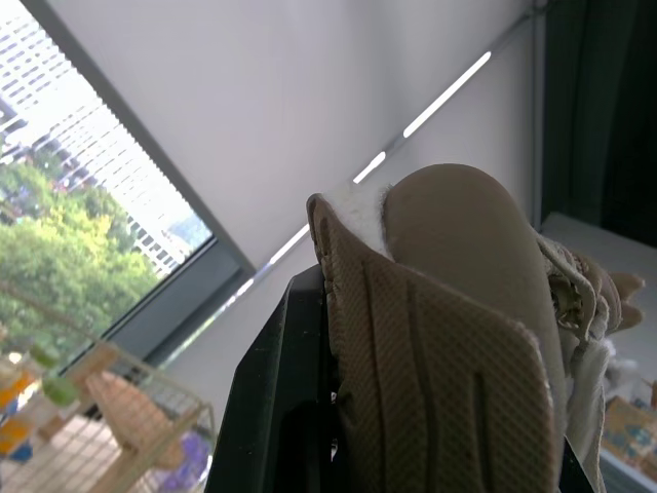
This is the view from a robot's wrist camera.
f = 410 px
what is distance of the surface at (486, 232) to the camera
No need to be exact.
About 3 inches.

Which has the larger depth value, the surface at (110, 75) or the surface at (471, 225)?
The surface at (110, 75).

How far away from the viewer does the surface at (331, 350) sit? No need to be exact.
About 3 inches.

From the surface at (33, 68), how far is the surface at (486, 232)? No need to be exact.
About 41 inches.

Could you figure out which of the surface at (33, 68) and the surface at (369, 247) is farther away?
The surface at (33, 68).

Quick one: depth of the surface at (105, 68)? No need to be exact.
About 31 inches.

